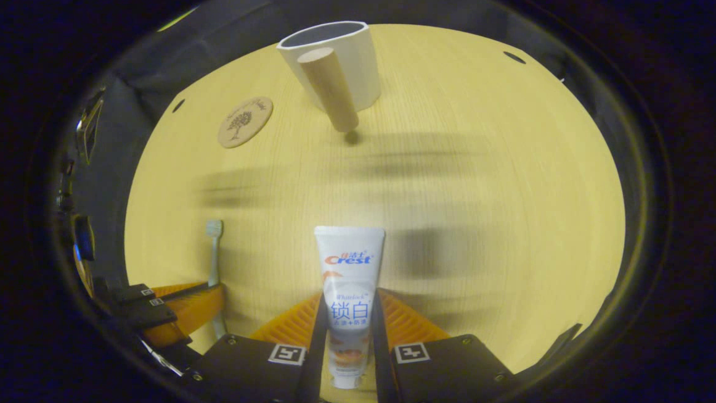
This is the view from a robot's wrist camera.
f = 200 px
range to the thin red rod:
no thin red rod in this image
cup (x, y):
(336, 64)
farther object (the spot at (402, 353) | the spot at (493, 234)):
the spot at (493, 234)
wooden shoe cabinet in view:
no
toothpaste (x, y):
(347, 292)
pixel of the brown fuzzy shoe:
no brown fuzzy shoe visible
